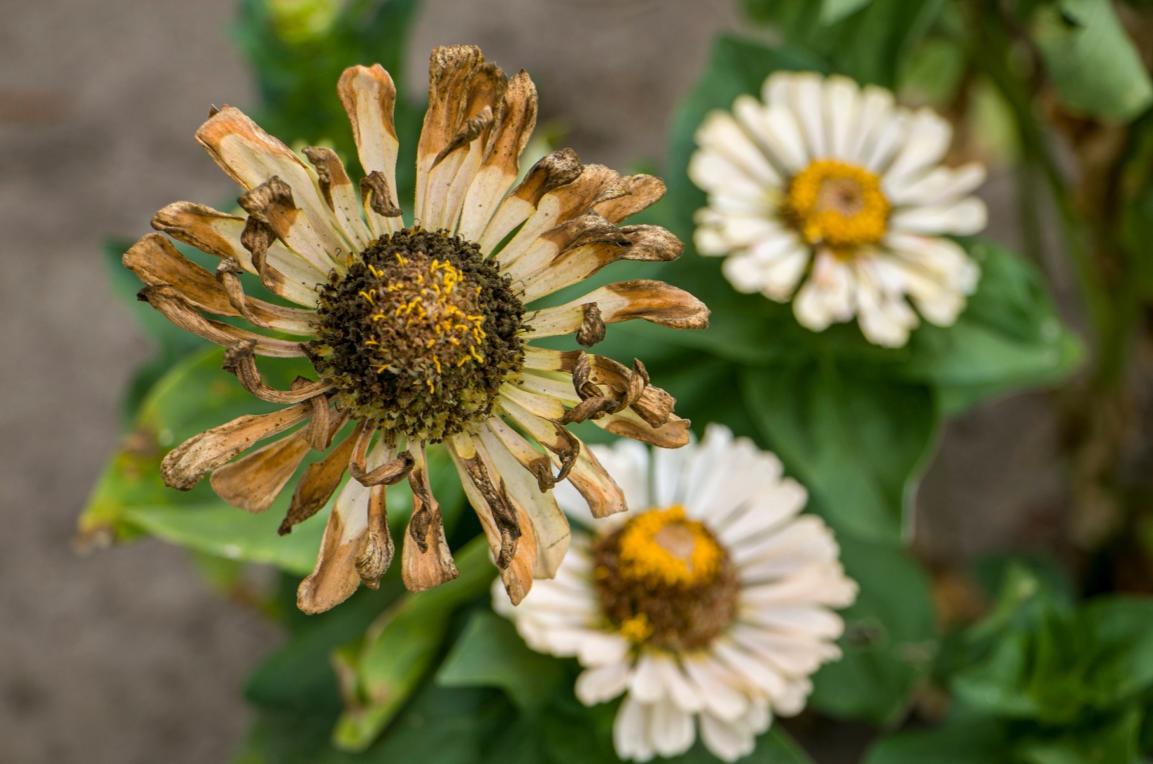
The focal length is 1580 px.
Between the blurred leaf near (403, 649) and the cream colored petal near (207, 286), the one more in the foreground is the cream colored petal.
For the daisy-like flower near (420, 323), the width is six centimetres.
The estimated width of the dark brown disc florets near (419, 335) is two centimetres.
